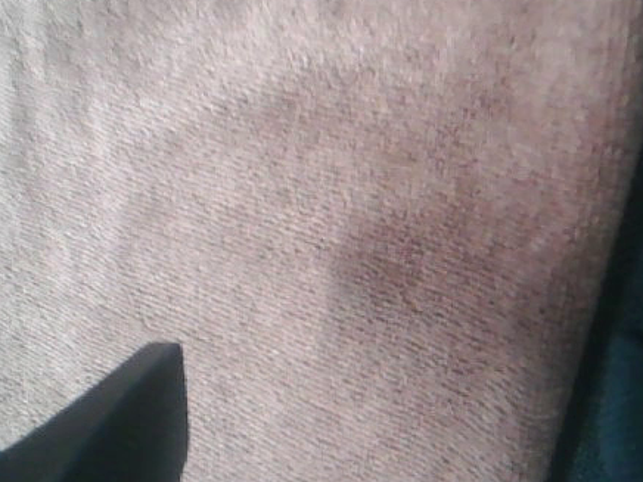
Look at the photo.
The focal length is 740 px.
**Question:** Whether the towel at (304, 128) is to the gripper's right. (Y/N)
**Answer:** N

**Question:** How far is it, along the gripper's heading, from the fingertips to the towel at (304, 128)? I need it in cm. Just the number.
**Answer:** 4.1

